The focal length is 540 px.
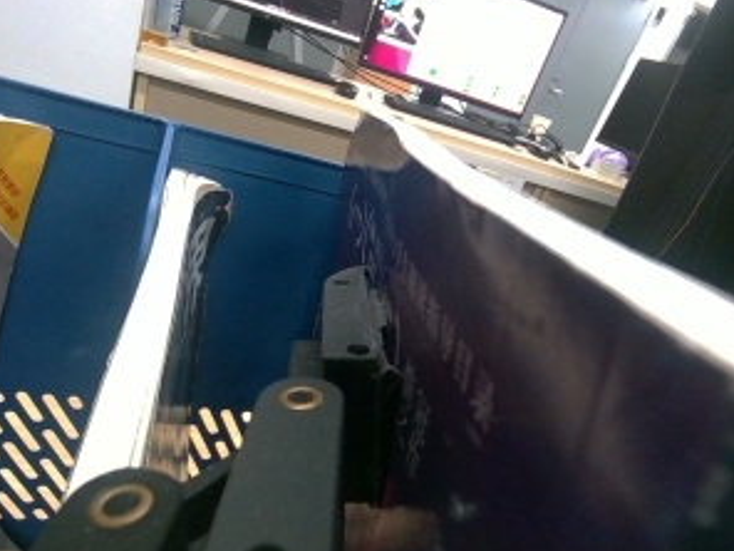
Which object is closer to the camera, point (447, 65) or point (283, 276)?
point (283, 276)

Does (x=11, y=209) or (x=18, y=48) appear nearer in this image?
(x=11, y=209)

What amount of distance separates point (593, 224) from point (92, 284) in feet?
5.921

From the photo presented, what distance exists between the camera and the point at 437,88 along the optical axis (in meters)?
1.835

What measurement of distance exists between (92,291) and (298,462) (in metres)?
0.190

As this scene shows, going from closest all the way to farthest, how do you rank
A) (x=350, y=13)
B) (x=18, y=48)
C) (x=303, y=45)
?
1. (x=18, y=48)
2. (x=350, y=13)
3. (x=303, y=45)

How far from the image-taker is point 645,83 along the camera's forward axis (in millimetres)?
2114

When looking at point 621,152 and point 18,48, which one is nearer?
point 18,48

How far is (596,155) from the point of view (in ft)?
6.467

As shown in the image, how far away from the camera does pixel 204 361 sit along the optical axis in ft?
0.820

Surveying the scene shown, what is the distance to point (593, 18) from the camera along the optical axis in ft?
13.106

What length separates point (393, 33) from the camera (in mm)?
1716

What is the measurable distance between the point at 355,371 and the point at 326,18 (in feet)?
5.848

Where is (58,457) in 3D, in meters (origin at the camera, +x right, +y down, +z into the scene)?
(-0.151, 0.089, 0.253)

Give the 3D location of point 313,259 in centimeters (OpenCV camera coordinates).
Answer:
(-2.4, -0.7, 23.9)

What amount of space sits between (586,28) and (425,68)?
9.403 feet

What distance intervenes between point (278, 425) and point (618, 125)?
2438 millimetres

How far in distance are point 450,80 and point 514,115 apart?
0.280 metres

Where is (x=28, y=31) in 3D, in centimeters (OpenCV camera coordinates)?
(-72.6, -52.4, 111.5)

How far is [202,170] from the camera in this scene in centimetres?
20.8

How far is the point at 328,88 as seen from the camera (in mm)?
1564

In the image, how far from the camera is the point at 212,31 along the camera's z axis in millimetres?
1799

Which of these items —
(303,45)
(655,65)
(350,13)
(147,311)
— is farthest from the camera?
(655,65)
